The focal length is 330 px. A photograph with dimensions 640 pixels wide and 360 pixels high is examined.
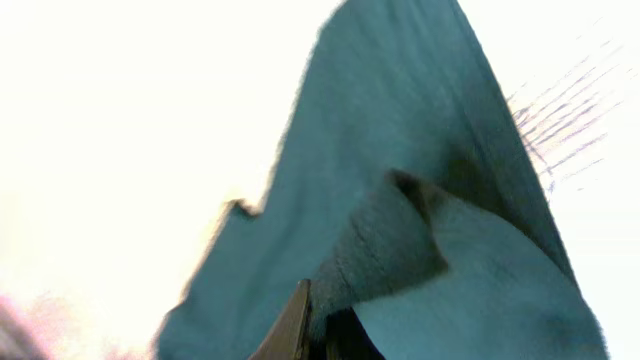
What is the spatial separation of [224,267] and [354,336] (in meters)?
0.245

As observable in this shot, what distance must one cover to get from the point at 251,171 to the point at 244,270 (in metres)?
0.087

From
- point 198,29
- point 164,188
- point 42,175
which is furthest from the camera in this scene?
point 42,175

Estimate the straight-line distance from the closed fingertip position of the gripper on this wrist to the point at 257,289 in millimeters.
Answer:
194

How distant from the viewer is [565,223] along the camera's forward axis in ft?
0.582

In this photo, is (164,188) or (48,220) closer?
(164,188)

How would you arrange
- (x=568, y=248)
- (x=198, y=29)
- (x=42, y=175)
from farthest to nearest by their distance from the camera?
(x=42, y=175) > (x=198, y=29) > (x=568, y=248)

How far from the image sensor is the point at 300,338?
2.43 inches

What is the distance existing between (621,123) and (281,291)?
0.238m

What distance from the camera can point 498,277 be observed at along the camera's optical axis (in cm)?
19.4

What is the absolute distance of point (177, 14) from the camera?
24.3 cm

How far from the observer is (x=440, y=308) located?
0.212 m

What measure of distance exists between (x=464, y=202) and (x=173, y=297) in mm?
287

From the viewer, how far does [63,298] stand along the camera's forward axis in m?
0.411

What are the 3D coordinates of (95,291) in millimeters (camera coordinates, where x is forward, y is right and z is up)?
(378, -261, -133)

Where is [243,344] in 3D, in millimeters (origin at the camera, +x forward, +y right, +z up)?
(295, -67, -152)

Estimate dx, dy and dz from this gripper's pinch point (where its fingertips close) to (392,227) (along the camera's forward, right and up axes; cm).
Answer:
(11.9, 5.0, 0.2)

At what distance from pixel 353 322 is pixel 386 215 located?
152 millimetres

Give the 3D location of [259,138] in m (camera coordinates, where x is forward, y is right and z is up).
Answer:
(0.241, -0.043, 0.030)

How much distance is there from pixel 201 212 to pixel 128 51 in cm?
14.9

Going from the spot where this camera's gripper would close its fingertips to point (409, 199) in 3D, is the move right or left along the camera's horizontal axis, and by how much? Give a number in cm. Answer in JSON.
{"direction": "right", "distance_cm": 5.9}

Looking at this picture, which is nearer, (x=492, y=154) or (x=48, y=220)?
(x=492, y=154)

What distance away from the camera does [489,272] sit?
0.641 ft

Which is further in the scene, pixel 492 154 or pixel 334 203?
pixel 334 203

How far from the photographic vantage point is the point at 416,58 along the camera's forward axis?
0.186 meters

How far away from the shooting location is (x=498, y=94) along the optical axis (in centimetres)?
17.5

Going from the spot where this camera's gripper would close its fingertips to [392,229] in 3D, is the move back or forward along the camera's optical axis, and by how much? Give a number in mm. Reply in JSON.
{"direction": "forward", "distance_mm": 119}
